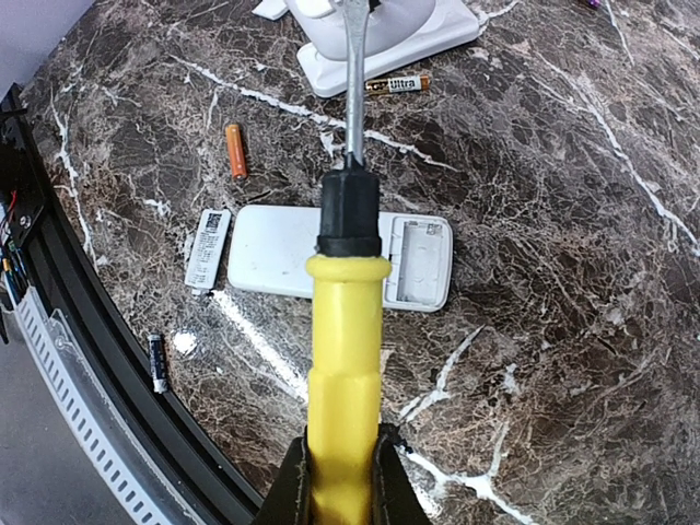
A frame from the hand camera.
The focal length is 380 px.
> A curtain is lowered over the photo from its top edge. Which of the white remote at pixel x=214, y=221 or the orange battery at pixel x=234, y=141 gets covered first?
The orange battery
> If you crop this photo a little at a time from the bottom edge, which of the dark battery at pixel x=156, y=352 or the white remote gets cut off first?
The dark battery
> Which way, right or left, is the wrong direction to pan the camera to centre the white remote?
Right
> Going by the picture, should the white remote be shifted right or left to make it more off-centre?
Left
